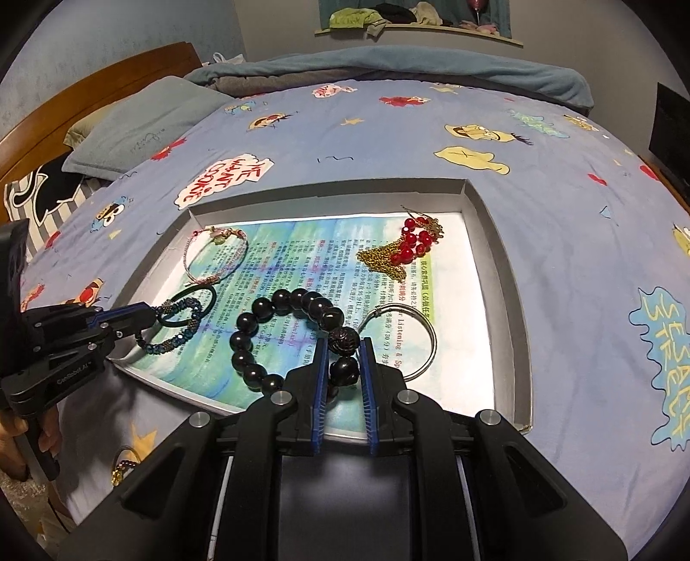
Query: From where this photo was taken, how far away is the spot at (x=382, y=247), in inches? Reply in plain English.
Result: The range from the camera to the spot at (x=382, y=247) is 8 inches.
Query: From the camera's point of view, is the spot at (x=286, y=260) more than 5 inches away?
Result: Yes
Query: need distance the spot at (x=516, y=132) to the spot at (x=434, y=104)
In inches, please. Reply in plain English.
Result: Measured point to point, the spot at (x=516, y=132) and the spot at (x=434, y=104) are 9 inches apart.
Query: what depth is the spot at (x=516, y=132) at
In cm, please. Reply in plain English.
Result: The spot at (x=516, y=132) lies at roughly 36 centimetres from the camera.
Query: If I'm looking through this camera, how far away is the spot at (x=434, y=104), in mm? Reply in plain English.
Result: The range from the camera to the spot at (x=434, y=104) is 498 millimetres.
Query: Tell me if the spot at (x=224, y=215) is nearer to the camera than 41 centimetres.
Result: Yes
